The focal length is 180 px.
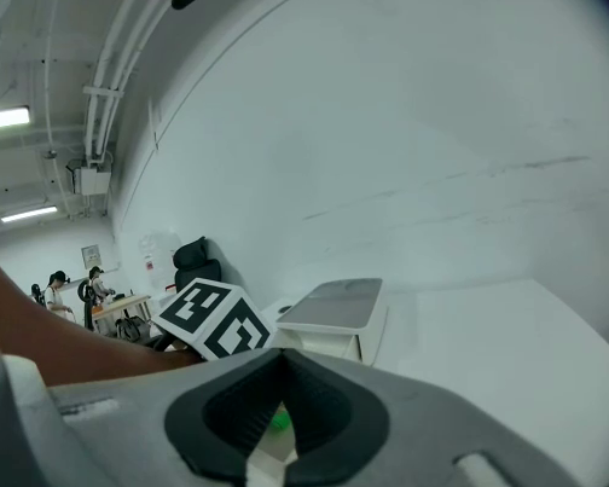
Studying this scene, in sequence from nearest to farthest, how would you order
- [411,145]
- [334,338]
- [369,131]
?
[334,338], [411,145], [369,131]

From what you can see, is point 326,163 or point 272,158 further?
point 272,158

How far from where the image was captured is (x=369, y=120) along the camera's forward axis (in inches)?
20.41

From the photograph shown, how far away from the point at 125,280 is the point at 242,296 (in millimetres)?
5658

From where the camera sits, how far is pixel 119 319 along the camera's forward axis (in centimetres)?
224.7

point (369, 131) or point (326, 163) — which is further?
point (326, 163)

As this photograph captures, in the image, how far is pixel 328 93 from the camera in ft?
1.826

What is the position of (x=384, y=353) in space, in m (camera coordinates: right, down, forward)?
(0.162, 0.211, 0.311)

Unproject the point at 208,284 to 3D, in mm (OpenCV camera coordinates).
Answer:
(-93, 39, 159)

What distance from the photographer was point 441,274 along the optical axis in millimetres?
482

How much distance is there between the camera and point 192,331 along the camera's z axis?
109 millimetres

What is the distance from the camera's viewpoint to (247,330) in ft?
0.462

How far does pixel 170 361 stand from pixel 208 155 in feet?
3.559

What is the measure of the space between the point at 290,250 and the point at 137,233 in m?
2.491

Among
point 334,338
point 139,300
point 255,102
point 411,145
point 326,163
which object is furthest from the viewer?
point 139,300

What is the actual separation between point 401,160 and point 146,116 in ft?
7.881

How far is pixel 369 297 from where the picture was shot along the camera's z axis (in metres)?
0.390

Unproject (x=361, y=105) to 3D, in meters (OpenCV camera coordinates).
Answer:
(0.193, -0.446, 0.517)

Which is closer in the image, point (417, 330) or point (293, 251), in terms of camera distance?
point (417, 330)

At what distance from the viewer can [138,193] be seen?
5.408ft

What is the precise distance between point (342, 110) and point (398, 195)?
336mm

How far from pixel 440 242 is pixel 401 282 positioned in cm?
16.9

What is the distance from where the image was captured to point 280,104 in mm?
646
